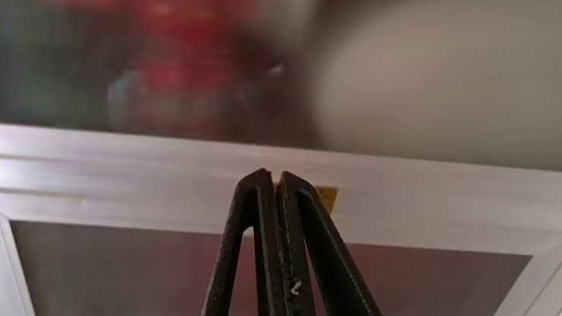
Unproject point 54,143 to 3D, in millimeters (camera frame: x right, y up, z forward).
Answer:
(-208, 14, 433)

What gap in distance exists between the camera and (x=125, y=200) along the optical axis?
466 mm

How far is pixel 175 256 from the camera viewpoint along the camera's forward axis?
514 mm

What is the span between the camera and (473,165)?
479 millimetres

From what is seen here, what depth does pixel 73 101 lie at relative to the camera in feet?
1.357

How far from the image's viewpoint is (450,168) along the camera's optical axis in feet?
1.562

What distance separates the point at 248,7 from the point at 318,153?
0.471ft

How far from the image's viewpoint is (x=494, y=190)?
1.610 ft

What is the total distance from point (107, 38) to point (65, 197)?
0.169 meters

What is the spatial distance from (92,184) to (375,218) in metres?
0.277

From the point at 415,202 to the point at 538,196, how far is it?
120 mm

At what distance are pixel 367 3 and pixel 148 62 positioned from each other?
0.177 m

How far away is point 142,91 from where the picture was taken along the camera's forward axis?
0.412m

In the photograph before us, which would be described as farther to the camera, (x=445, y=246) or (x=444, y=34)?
(x=445, y=246)

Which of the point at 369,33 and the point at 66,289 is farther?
the point at 66,289

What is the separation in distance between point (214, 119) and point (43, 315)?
34.6 cm

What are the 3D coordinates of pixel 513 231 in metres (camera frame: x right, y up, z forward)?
(0.234, -0.076, 0.517)

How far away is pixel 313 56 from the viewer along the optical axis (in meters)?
0.408

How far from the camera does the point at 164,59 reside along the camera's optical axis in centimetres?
39.8

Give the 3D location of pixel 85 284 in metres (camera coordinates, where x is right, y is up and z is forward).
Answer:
(-0.224, -0.144, 0.533)

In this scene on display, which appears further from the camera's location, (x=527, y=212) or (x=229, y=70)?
(x=527, y=212)
